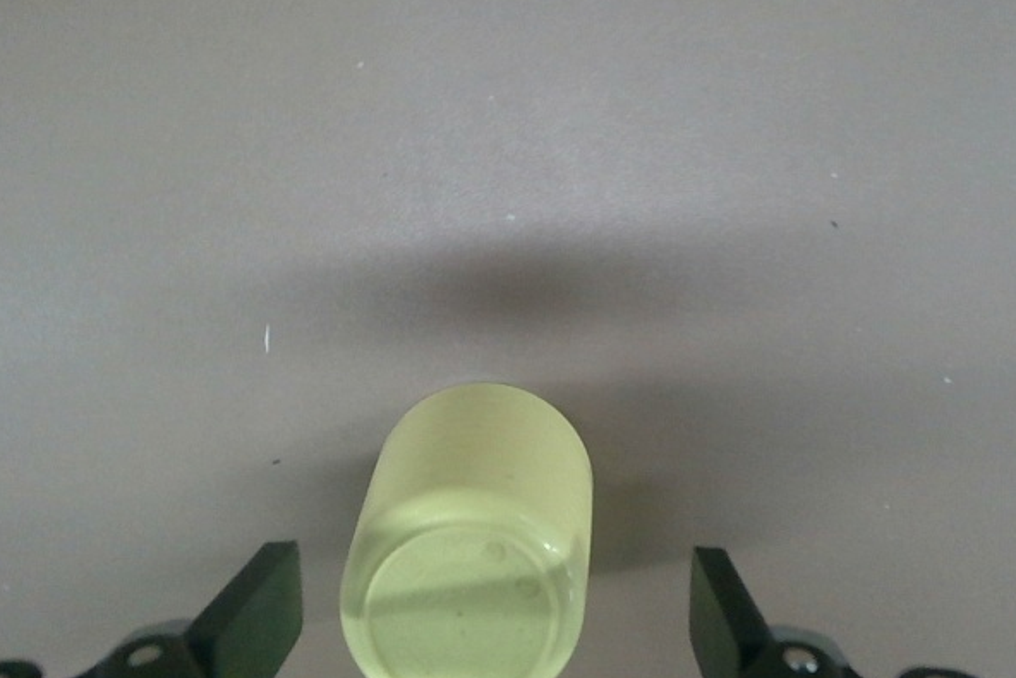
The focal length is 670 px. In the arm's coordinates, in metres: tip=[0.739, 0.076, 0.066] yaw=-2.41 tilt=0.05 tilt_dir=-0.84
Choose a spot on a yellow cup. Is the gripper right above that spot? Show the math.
Yellow cup: pixel (474, 558)
Going straight down, the gripper lands at: (502, 561)
Gap right in the picture ≈ -0.005 m
Gap up in the picture ≈ 0.009 m
Picture right, in the arm's axes = (cos(yaw), sin(yaw)) = (cos(-2.41), sin(-2.41)) = (-0.744, -0.668)
Picture up, in the arm's axes = (-sin(yaw), cos(yaw)) = (0.668, -0.744)
Move = gap right * picture right + gap up * picture up = -0.005 * (-0.744, -0.668) + 0.009 * (0.668, -0.744) = (0.010, -0.003) m
Goal = tip + move = (0.739, 0.076) + (0.010, -0.003) = (0.749, 0.073) m
Length of the move = sqrt(0.010^2 + (-0.003)^2) = 0.010 m
Lined up (within 0.02 m)? 0.010 < 0.02, so yes
